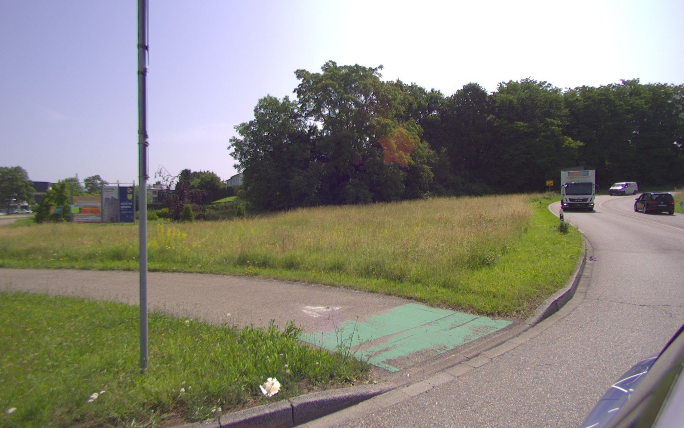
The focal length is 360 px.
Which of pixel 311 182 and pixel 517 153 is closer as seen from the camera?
pixel 311 182

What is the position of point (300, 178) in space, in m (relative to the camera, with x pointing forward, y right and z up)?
(43.20, -5.05, 4.14)

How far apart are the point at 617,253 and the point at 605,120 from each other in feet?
241

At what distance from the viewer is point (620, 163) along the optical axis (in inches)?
2751

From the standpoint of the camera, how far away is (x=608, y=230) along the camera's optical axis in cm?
1631

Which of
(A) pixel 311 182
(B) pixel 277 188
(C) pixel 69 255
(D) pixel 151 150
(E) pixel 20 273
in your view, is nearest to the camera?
(D) pixel 151 150

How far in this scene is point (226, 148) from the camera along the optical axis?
51.0 meters

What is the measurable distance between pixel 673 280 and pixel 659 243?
6709mm

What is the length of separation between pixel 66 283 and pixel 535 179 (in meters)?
72.7

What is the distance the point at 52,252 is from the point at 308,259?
28.3 feet

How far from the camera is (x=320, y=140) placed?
45817mm

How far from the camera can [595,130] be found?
67.9m

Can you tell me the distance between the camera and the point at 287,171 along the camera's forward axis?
153 feet

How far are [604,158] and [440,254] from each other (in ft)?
271

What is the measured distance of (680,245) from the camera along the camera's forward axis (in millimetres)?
11384

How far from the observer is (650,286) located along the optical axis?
6.49 metres

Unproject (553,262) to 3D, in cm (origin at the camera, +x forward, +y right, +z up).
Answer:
(764, 450, -98)

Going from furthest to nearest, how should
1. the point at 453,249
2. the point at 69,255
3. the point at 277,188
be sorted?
the point at 277,188 > the point at 69,255 > the point at 453,249

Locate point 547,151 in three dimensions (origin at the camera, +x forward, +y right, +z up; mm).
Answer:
(64587, 37089, 10830)

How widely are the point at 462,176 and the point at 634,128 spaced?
1250 inches

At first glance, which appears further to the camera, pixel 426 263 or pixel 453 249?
pixel 453 249

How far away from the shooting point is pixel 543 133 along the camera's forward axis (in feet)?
213

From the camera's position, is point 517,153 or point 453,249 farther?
point 517,153
